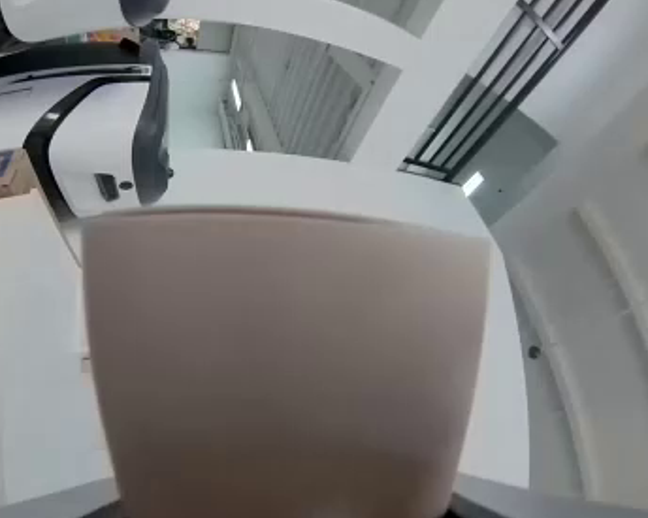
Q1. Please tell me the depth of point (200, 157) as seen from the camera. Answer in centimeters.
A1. approx. 171.9 cm

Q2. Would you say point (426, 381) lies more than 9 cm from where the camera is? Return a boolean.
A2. false

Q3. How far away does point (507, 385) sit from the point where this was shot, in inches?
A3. approx. 65.5 in

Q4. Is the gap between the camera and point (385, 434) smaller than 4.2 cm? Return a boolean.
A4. false

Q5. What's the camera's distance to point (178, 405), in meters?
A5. approx. 0.047 m

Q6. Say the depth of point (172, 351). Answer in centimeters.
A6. approx. 4.8 cm

